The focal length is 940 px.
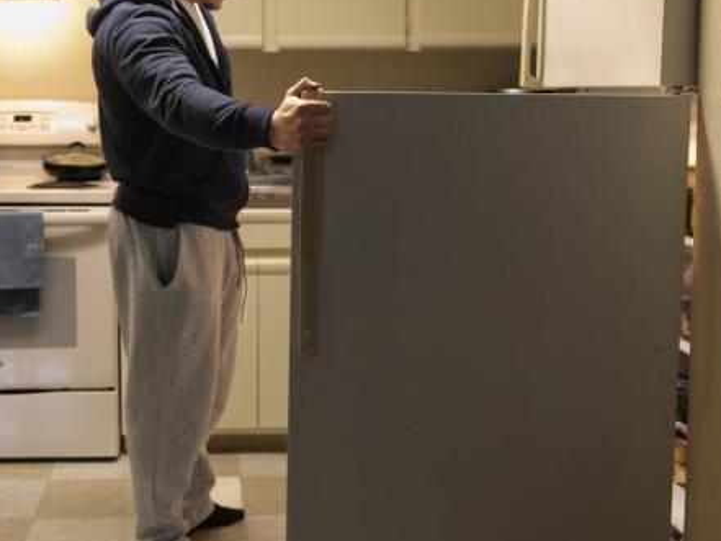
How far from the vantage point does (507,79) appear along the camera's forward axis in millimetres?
3517

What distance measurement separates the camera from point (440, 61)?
137 inches

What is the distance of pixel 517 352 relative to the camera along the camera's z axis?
1.60m

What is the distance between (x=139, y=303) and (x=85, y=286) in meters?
0.90

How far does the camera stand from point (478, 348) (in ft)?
5.22

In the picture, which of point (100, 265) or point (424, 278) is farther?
point (100, 265)

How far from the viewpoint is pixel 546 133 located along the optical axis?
5.03 ft

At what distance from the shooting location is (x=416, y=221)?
154 cm

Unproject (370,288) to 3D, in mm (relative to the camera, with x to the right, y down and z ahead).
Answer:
(13, 27, 1555)

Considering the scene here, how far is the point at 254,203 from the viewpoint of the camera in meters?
2.96

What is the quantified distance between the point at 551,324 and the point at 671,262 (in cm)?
21

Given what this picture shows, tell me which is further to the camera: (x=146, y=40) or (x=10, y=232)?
(x=10, y=232)

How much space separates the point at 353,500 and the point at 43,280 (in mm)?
1486

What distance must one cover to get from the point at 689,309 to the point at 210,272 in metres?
0.92

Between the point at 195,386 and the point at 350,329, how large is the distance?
0.59 metres

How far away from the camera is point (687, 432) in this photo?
174 centimetres

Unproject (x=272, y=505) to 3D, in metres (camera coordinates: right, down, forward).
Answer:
(-0.25, 0.64, 2.64)

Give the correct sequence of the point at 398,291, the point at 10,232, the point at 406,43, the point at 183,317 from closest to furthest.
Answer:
1. the point at 398,291
2. the point at 183,317
3. the point at 10,232
4. the point at 406,43

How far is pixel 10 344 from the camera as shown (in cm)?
277

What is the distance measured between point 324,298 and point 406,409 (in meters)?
0.23

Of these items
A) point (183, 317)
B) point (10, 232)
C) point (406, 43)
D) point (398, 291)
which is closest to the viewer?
point (398, 291)

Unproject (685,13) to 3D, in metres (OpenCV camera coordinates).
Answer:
(0.51, -0.41, 1.55)
